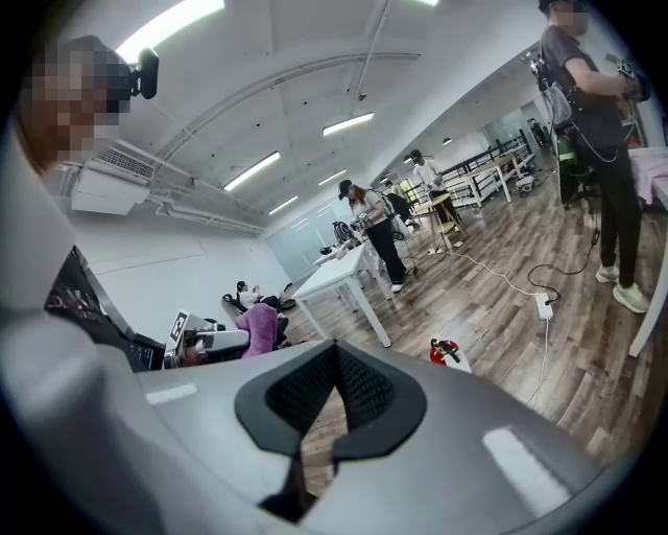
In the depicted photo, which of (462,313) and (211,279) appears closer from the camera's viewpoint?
(462,313)

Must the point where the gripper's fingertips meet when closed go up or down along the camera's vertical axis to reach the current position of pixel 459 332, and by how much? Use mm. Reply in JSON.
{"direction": "down", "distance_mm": 453}

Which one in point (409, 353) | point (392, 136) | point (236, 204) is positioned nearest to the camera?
point (409, 353)

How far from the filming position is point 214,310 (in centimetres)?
231.5

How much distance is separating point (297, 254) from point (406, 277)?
443.5cm

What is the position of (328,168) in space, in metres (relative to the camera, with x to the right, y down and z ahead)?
(-0.361, -3.528, 5.359)

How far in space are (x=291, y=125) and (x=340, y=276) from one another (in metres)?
3.853

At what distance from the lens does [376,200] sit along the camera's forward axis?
1837 millimetres

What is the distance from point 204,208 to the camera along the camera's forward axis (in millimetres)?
2996

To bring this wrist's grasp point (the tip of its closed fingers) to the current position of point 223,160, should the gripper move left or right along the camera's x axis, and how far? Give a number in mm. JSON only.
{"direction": "left", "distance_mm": 2451}

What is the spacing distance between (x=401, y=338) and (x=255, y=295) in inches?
110.45

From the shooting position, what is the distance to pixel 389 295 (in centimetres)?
187.8

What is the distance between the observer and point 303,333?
2.263m

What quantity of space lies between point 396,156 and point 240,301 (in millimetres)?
5957

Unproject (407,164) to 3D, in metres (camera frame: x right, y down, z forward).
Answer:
(2.937, -4.171, 5.706)

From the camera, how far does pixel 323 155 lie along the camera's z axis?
4904 millimetres

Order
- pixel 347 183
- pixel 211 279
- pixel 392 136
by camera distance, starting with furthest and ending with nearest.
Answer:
pixel 392 136
pixel 211 279
pixel 347 183

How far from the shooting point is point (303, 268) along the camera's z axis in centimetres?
584.5

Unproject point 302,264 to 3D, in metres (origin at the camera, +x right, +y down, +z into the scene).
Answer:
(-1.342, 0.056, 5.822)

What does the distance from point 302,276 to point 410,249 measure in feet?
13.557

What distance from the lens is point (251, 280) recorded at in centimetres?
406.1

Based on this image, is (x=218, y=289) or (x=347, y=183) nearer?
(x=347, y=183)

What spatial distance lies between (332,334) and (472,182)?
4106 millimetres

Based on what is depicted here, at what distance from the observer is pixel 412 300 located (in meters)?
1.593

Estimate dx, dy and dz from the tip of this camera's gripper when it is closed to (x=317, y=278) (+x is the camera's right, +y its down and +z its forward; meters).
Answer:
(-0.173, 0.082, 1.290)

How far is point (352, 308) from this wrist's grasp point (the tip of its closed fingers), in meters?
2.035

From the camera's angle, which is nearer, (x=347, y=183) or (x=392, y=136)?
(x=347, y=183)
